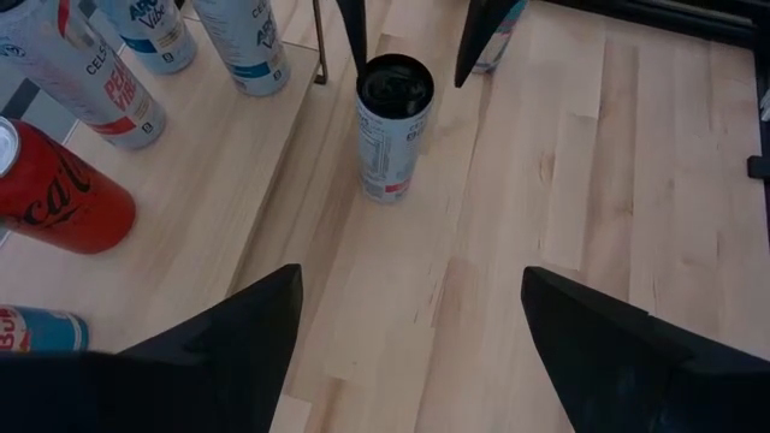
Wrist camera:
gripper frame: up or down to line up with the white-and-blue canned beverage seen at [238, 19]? To aim directly at the white-and-blue canned beverage seen at [238, 19], the end effector must shift, in its own frame, up.
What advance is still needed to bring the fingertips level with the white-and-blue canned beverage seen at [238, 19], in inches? The approach depth from the fingertips to the white-and-blue canned beverage seen at [238, 19] is about 9.3 in.
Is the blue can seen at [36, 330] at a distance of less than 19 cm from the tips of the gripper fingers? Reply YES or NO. NO.
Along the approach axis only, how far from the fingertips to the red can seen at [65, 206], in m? The forward distance from the fingertips along the approach axis to the red can seen at [65, 206] is 0.152 m.
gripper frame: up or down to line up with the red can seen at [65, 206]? In the tool frame, the vertical direction toward the red can seen at [65, 206] is down.
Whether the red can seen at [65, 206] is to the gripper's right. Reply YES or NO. NO.
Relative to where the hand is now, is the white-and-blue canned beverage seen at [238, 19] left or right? The side of the gripper that the white-and-blue canned beverage seen at [238, 19] is on is the left.
